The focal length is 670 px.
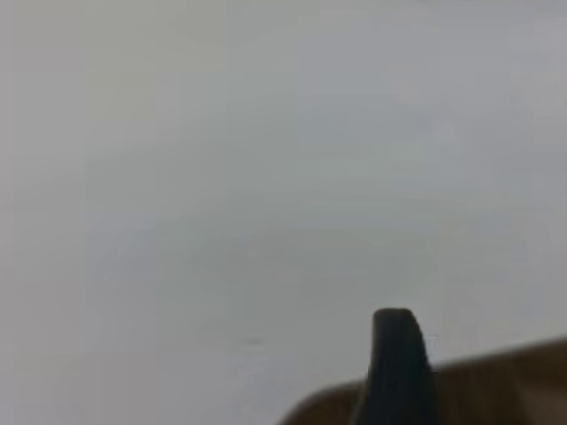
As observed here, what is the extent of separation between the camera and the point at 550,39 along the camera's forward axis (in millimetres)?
428

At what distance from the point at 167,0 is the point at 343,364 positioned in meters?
0.29

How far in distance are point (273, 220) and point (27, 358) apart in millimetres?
150

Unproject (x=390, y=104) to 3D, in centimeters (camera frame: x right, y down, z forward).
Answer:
(6.7, -6.7, 41.8)

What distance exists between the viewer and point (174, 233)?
392 mm

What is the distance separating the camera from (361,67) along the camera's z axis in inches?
17.08

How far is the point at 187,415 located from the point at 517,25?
31.3 centimetres

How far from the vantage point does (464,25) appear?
44.0 cm

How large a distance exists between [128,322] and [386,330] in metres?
0.27

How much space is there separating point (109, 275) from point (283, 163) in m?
0.12

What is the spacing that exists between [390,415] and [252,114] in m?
0.35

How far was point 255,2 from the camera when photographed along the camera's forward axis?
0.47 metres

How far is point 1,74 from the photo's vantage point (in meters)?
0.46

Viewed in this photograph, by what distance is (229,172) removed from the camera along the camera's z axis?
408 millimetres

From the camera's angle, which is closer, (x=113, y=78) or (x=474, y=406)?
(x=474, y=406)

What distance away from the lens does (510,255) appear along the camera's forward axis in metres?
0.36

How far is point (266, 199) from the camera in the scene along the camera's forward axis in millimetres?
396

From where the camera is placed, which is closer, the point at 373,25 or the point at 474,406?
the point at 474,406

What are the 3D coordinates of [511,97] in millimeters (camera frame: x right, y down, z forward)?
(139, -70, 411)

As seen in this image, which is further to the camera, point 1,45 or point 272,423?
point 1,45

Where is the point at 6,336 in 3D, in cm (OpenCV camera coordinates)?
(-14.9, 6.7, 37.3)
